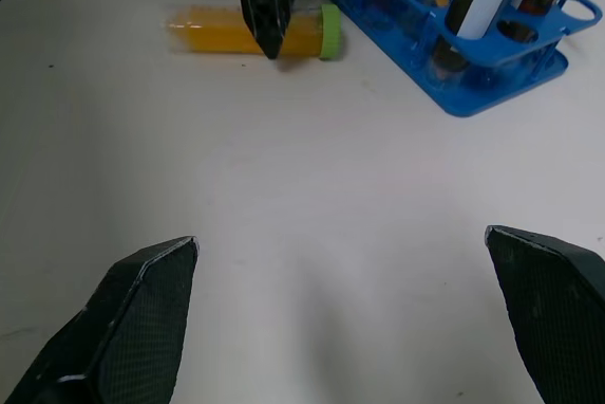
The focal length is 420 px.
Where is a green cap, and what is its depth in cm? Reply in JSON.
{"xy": [328, 11], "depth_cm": 28.4}
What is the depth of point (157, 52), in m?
0.275
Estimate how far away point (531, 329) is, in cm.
8.2
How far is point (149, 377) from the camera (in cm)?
7.1
